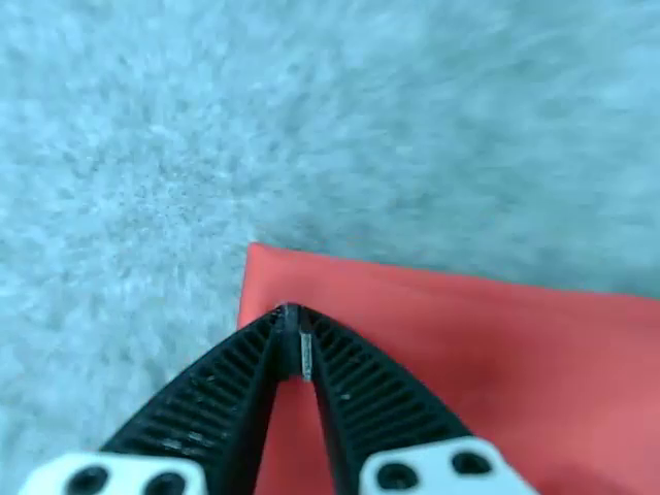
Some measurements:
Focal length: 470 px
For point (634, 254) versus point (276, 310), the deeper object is point (634, 254).
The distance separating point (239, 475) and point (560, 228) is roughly 4.5 inches.
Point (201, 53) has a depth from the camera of 4.8 inches.
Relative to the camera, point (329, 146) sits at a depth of 5.1 inches.
